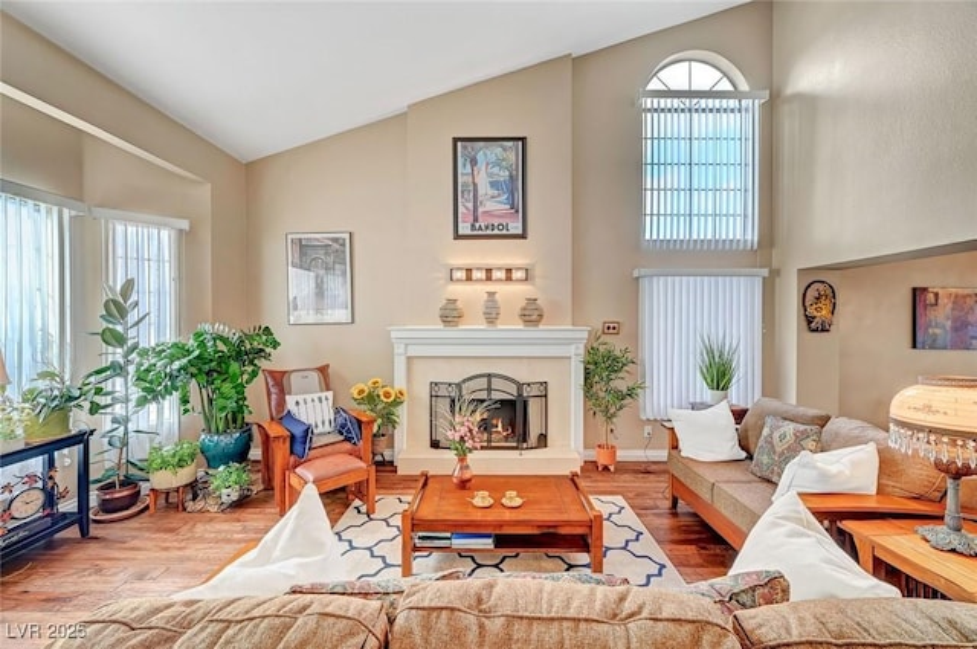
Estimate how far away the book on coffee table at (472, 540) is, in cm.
235.4
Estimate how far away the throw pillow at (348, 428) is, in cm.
357.4
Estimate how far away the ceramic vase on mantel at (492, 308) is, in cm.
418.0
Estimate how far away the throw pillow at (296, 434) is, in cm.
325.2
